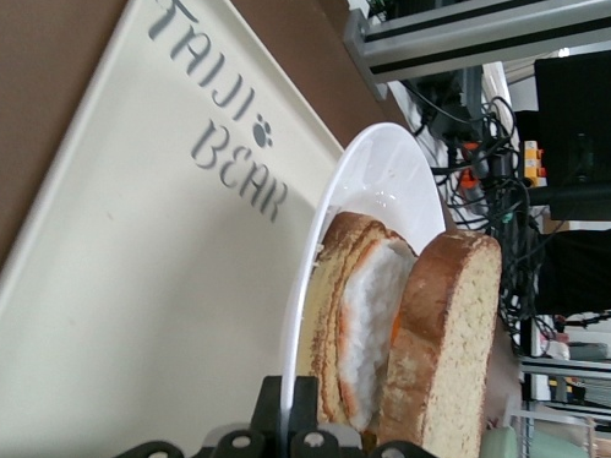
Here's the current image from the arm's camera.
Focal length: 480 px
**The point at (429, 183) or the point at (333, 102): which one is farther away from the camera?**
The point at (333, 102)

**Can you see the tray?**
Yep

**Find a plate and give the pixel.**
(382, 181)

